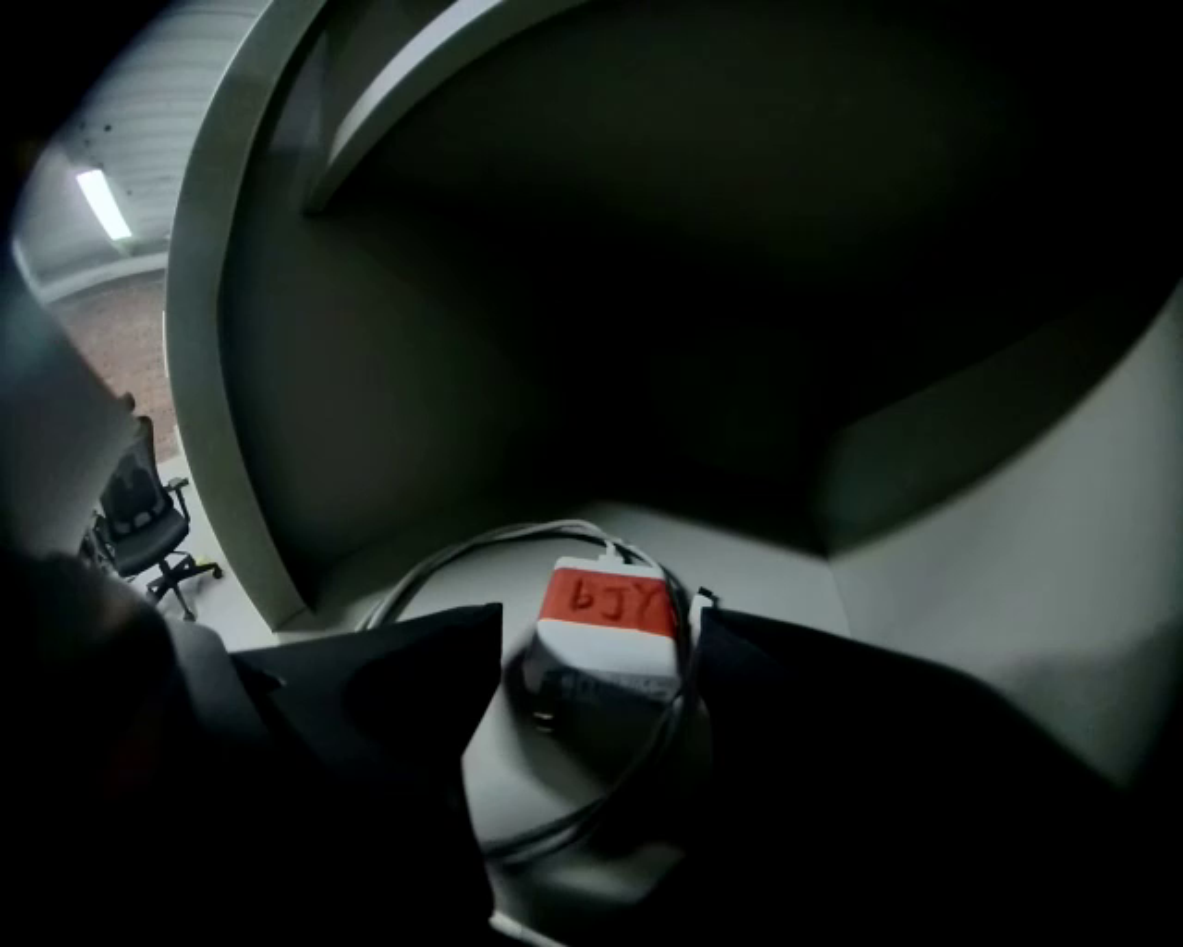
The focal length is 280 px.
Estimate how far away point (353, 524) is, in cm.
13.3
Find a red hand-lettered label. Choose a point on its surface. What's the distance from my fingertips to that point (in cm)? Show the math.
Where the fingertips would meet: at (578, 605), depth ≈ 10.7 cm
Red hand-lettered label: at (577, 596), depth ≈ 7.6 cm
Forward = object depth − fingertip depth = 7.6 − 10.7 = -3.1 cm
Right of the fingertips ≈ 0.2 cm
Down from the fingertips ≈ -1.8 cm
Total distance = √(forward² + right² + down²) = √((-3.1)² + 0.2² + (-1.8)²) = 3.6 cm
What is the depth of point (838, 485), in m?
0.19
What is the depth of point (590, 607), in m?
0.07
